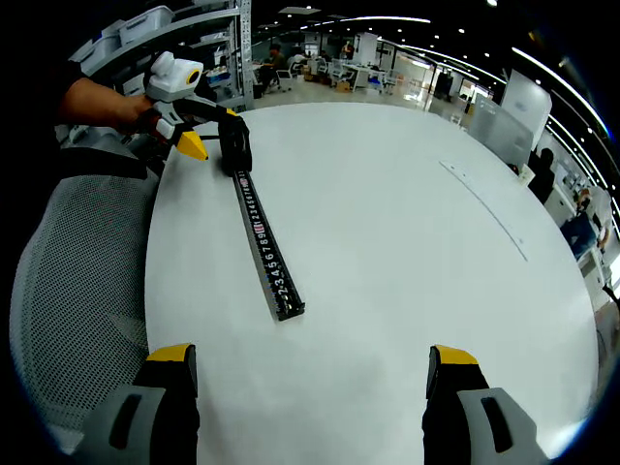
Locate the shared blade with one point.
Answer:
[267,258]

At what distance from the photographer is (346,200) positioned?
0.859 feet

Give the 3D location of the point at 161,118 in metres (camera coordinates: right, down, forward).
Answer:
(-0.185, -0.155, 0.162)

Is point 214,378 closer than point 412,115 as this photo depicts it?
Yes

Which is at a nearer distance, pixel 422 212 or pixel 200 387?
pixel 200 387

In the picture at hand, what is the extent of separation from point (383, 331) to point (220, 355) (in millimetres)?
145

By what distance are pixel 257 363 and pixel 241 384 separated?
2.3 centimetres

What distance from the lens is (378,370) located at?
146 millimetres

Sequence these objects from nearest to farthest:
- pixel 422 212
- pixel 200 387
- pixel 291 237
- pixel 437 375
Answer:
pixel 437 375
pixel 200 387
pixel 291 237
pixel 422 212

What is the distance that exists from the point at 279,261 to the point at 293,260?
1.5 centimetres

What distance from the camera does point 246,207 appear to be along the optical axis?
23.4cm

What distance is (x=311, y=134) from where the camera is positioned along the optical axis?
1.217 feet

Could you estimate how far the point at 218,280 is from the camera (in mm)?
184

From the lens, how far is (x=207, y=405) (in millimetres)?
115

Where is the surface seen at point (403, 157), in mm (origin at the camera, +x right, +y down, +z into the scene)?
(180, -176, 353)

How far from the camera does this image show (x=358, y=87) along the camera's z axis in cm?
312.9

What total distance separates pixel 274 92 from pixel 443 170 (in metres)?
3.628

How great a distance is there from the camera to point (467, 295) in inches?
7.49
